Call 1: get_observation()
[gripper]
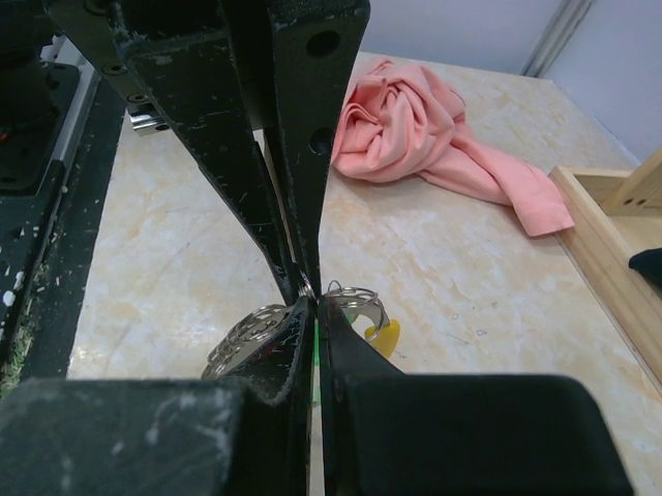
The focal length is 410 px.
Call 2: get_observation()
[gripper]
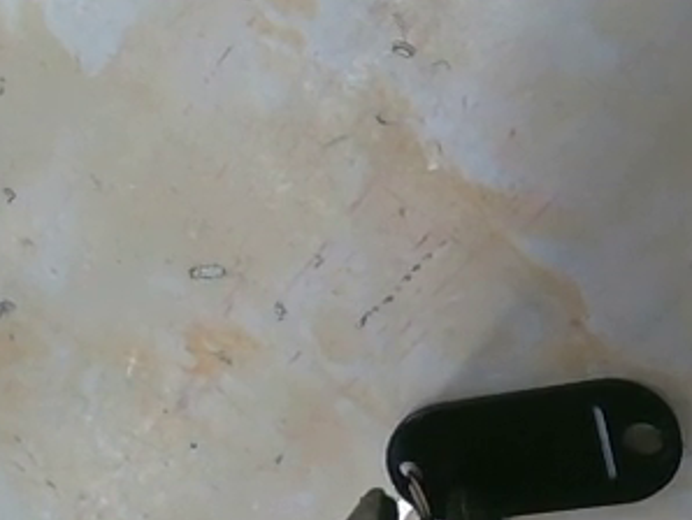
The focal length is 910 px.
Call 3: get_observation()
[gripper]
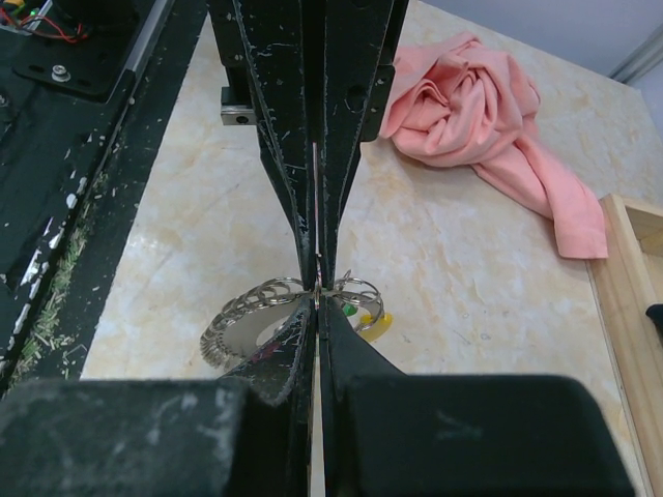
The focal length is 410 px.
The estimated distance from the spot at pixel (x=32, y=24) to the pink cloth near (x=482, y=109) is 404 mm.
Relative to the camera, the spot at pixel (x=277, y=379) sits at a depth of 77 mm.
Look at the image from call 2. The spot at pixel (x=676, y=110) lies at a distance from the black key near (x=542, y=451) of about 56 mm.
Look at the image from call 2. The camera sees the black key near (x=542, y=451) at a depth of 141 mm.
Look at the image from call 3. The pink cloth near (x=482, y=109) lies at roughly 389 mm from the camera.
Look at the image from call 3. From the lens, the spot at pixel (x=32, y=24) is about 338 mm away.
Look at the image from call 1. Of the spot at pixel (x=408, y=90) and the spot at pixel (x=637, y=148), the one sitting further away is the spot at pixel (x=637, y=148).
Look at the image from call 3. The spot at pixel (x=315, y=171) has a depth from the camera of 157 mm.
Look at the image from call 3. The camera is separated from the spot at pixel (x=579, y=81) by 646 mm.
